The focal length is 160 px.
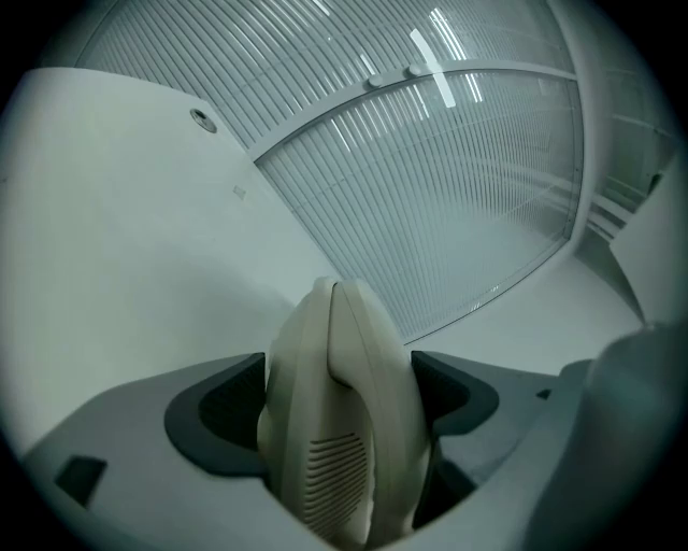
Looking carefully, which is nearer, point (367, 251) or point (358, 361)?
point (358, 361)

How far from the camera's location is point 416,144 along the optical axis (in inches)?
13.32

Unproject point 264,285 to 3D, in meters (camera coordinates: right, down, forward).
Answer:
(-0.098, 0.013, 0.189)

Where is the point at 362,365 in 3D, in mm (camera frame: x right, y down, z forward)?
(10, 49, 81)

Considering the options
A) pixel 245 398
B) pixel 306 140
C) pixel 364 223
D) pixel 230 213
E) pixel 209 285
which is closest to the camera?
pixel 245 398

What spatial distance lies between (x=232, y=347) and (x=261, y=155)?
39.4 cm

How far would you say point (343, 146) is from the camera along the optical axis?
33.5 cm

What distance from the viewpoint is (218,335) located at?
0.106m

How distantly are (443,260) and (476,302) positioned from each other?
47.7cm

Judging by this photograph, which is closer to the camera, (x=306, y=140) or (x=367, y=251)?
(x=306, y=140)

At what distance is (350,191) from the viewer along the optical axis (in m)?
0.401

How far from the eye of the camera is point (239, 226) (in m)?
0.188

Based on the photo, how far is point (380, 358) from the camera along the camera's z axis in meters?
0.080

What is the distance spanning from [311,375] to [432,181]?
1.751ft

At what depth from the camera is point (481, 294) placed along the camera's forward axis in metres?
0.738

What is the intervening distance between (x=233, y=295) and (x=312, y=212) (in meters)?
0.343

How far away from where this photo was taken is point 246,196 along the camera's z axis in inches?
9.10
